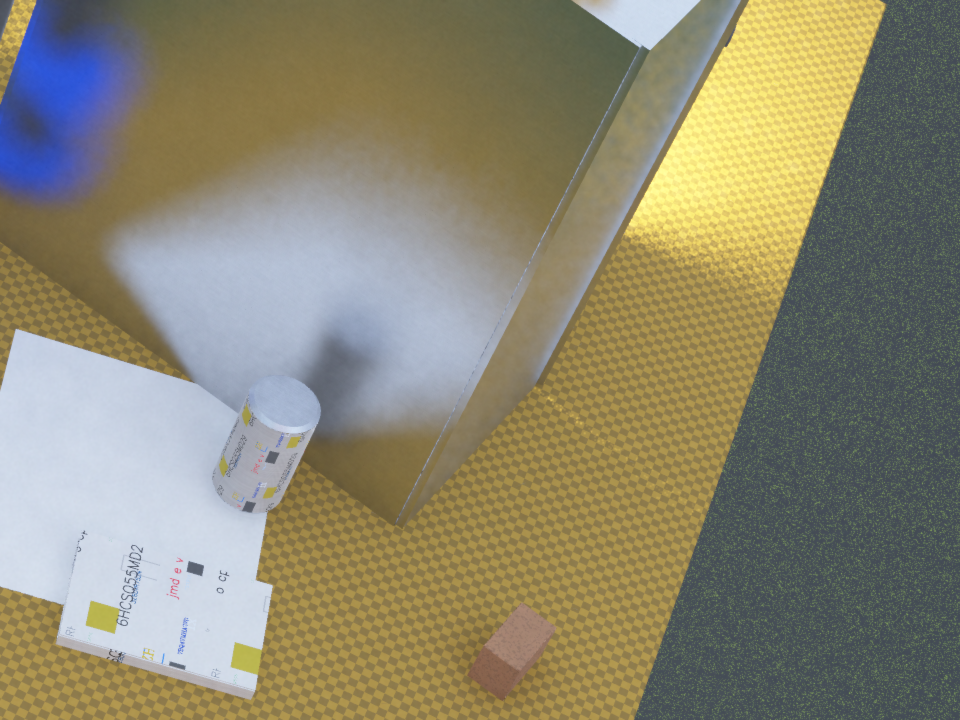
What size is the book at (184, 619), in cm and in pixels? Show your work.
Actual size ≈ 17.3 cm
Edge pixels: (68, 586), (262, 642)
Apparent size = √((262 - 68)² + (642 - 586)²) = 202 px
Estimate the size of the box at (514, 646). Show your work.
Actual size ≈ 8.0 cm
Edge pixels: (483, 686), (539, 616)
Apparent size = √((539 - 483)² + (686 - 616)²) = 90 px
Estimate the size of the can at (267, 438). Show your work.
Actual size ≈ 13.2 cm
Edge pixels: (235, 508), (296, 380)
Apparent size = √((296 - 235)² + (508 - 380)²) = 142 px
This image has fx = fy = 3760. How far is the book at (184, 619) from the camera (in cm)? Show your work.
Depth = focal length × actual size / apparent size = 3760 × 17.3 / 202 = 322.0 cm
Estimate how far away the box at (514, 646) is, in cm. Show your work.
Depth = focal length × actual size / apparent size = 3760 × 8.0 / 90 = 334.2 cm
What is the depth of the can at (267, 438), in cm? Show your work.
Depth = focal length × actual size / apparent size = 3760 × 13.2 / 142 = 349.5 cm
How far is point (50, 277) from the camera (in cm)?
345.2
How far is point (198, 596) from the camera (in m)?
3.249
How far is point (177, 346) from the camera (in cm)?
341.4
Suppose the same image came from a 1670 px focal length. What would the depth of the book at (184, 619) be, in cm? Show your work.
Depth = focal length × actual size / apparent size = 1670 × 17.3 / 202 = 143.0 cm
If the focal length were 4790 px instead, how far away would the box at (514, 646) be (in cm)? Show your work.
Depth = focal length × actual size / apparent size = 4790 × 8.0 / 90 = 425.8 cm
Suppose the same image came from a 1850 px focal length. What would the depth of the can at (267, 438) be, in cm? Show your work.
Depth = focal length × actual size / apparent size = 1850 × 13.2 / 142 = 172.0 cm
